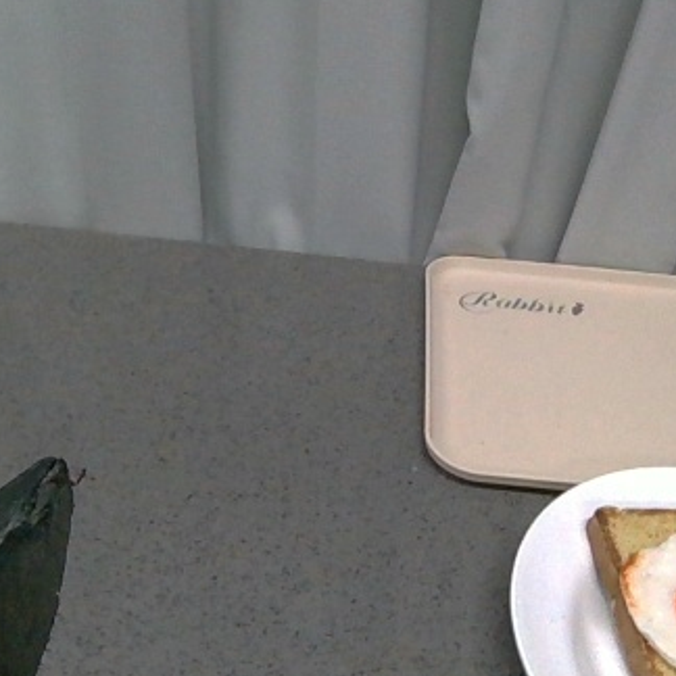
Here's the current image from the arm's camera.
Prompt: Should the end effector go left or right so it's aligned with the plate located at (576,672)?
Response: Right.

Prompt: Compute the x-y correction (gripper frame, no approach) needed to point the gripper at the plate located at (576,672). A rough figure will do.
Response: Right by 10 centimetres, then down by 25 centimetres.

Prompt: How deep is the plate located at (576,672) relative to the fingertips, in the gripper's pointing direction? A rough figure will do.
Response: 17 centimetres.

